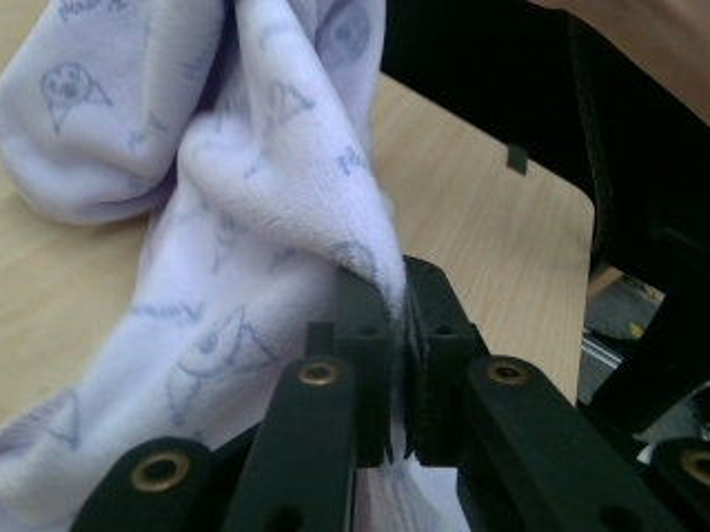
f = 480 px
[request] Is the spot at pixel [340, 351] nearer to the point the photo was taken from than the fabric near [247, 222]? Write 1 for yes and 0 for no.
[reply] 1
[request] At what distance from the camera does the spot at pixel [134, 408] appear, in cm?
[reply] Depth: 13.0 cm.
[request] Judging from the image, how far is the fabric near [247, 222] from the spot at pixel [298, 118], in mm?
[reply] Looks like 32 mm.
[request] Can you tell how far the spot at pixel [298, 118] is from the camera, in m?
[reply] The depth is 0.113 m.
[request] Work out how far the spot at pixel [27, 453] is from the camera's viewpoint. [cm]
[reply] I'd estimate 13.5 cm.
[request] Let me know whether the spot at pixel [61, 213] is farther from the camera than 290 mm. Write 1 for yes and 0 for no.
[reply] 0
